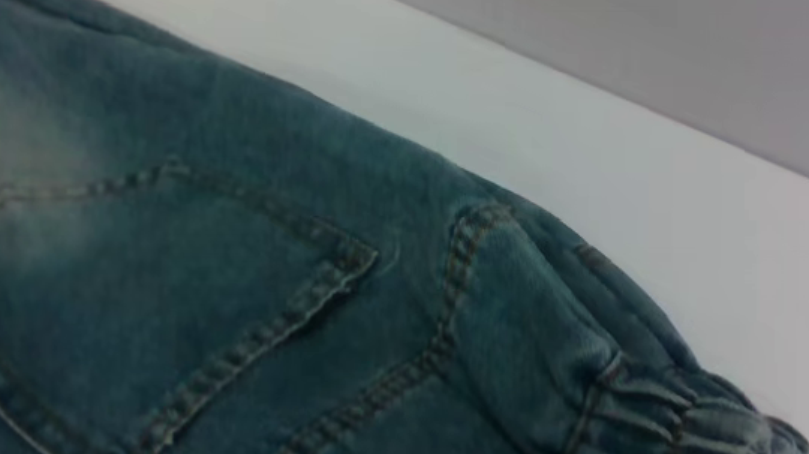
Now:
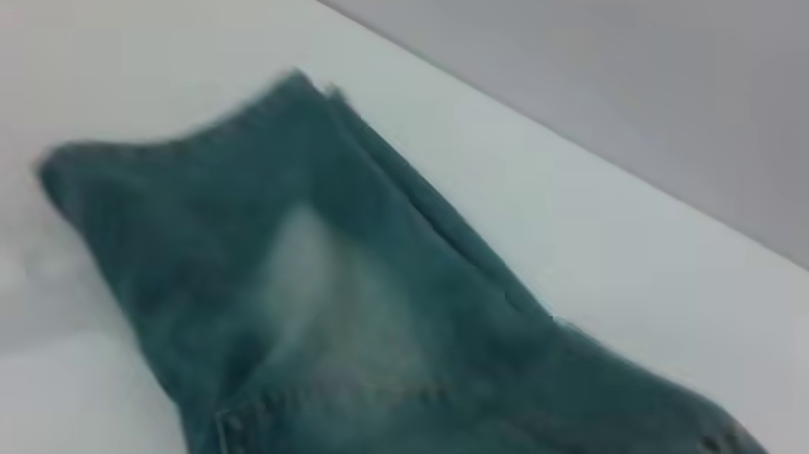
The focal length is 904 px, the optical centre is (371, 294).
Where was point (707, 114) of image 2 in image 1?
out of view
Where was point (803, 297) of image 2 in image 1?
[500, 80]
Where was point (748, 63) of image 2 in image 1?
out of view
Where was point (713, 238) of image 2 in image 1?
[408, 29]
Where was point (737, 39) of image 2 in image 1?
out of view
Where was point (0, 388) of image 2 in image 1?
out of view
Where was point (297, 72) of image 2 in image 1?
out of view
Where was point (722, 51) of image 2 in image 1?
out of view
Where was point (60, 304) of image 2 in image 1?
out of view
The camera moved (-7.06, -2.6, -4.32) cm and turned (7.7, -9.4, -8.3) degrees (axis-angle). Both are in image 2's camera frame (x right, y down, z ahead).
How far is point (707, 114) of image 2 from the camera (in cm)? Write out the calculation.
In image 1: out of view, so can't triangulate
Estimated depth: about 40.6 cm
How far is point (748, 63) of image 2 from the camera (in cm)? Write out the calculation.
In image 1: out of view, so can't triangulate
Estimated depth: about 37.4 cm
